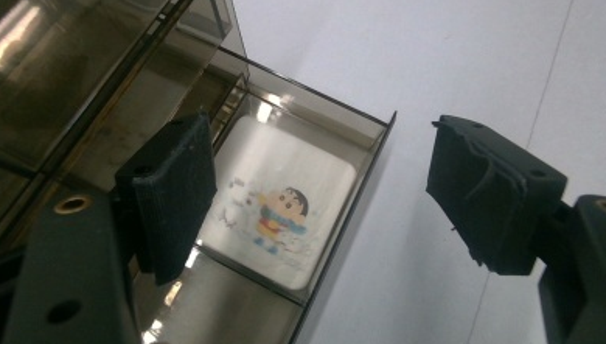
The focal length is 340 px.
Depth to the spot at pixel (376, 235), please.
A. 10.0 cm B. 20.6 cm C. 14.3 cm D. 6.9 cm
C. 14.3 cm
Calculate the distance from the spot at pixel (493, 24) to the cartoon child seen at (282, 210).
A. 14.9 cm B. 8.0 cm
A. 14.9 cm
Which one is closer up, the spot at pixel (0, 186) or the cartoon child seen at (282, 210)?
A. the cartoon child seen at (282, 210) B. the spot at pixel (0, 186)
B. the spot at pixel (0, 186)
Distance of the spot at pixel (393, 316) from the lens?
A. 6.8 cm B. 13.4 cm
B. 13.4 cm
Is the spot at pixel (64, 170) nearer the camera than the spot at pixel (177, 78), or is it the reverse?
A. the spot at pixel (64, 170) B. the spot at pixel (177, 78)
A. the spot at pixel (64, 170)
